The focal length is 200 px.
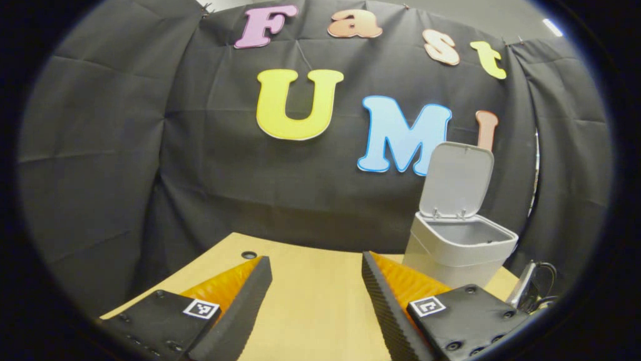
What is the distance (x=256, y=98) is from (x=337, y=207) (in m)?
0.612

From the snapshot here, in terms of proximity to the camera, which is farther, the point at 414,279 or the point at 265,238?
the point at 265,238

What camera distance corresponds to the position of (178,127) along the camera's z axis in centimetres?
75.2

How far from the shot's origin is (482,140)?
64.7cm

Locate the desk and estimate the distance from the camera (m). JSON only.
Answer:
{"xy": [302, 313], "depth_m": 0.416}

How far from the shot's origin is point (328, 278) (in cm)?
59.7

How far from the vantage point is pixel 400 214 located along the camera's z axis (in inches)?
29.60

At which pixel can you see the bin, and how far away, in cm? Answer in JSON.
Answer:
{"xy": [459, 248], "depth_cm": 26.4}

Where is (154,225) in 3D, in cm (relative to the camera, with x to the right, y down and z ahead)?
(-92.9, 30.7, 81.3)

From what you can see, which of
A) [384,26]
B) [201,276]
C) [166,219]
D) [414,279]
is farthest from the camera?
[166,219]

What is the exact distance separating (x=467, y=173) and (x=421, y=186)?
285 mm

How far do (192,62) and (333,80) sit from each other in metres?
0.748

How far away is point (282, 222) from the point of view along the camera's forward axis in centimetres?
81.4

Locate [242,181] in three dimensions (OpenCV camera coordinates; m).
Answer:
(-0.324, 0.007, 0.789)

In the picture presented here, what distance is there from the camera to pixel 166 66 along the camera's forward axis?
643 mm

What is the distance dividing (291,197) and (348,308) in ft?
1.695

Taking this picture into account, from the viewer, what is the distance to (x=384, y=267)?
11.4cm

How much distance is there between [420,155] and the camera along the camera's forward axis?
0.702m

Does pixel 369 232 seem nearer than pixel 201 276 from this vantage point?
No
